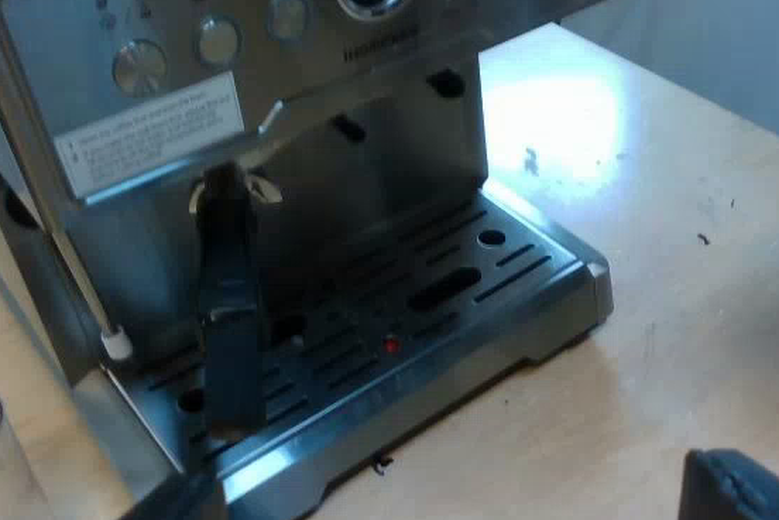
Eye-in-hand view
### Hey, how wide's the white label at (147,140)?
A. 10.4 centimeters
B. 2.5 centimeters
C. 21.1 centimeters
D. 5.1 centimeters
B

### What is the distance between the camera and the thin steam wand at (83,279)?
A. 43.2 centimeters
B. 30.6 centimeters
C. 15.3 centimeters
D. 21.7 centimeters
A

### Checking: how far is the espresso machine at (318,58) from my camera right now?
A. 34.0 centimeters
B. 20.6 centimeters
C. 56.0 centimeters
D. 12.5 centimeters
A

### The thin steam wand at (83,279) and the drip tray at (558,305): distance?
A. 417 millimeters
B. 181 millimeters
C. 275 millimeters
C

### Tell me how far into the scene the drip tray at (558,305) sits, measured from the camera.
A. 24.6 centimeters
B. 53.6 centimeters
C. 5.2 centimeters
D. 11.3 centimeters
B

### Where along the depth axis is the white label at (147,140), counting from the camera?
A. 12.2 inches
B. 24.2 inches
A

